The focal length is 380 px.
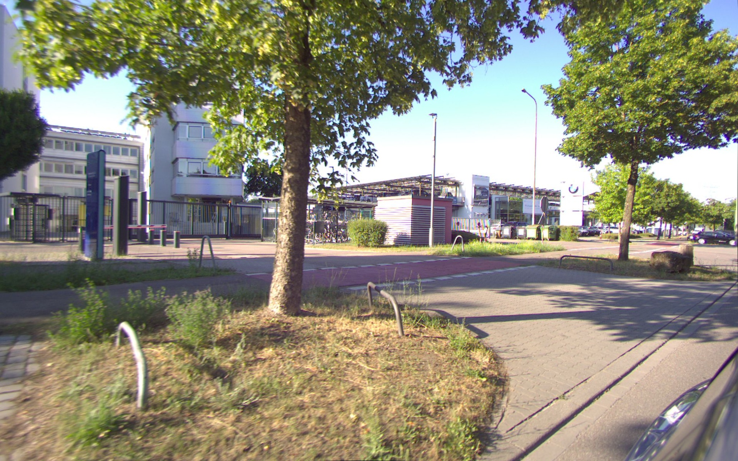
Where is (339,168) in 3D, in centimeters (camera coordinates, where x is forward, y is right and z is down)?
(492, -32, -71)

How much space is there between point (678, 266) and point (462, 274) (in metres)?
8.14

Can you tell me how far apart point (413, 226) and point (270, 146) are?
18269 millimetres

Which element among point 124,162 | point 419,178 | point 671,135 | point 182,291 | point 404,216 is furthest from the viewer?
point 124,162

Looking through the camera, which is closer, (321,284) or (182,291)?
(182,291)

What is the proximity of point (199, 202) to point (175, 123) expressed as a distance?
2514cm

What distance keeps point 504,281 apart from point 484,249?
23.7 ft

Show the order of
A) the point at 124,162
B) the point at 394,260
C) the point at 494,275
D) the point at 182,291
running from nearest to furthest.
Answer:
the point at 182,291
the point at 494,275
the point at 394,260
the point at 124,162

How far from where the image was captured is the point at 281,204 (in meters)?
4.77

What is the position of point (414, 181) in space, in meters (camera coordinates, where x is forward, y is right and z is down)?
(65.03, 8.61, -7.32)

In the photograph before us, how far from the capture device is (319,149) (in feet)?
17.9

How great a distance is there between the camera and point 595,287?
8880mm

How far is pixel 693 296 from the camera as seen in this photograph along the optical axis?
8.34 m

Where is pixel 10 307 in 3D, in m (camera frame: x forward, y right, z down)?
(5.32, -4.93, 1.09)

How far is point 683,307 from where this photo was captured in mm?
7010

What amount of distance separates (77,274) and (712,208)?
80.1 meters

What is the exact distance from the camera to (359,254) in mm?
15362

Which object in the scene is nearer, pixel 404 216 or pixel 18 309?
pixel 18 309

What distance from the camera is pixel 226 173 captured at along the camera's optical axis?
6277mm

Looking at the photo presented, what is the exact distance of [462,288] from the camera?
812 centimetres

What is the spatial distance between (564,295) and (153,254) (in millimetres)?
13709

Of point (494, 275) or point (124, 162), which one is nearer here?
point (494, 275)

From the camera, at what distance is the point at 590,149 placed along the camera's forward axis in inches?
546
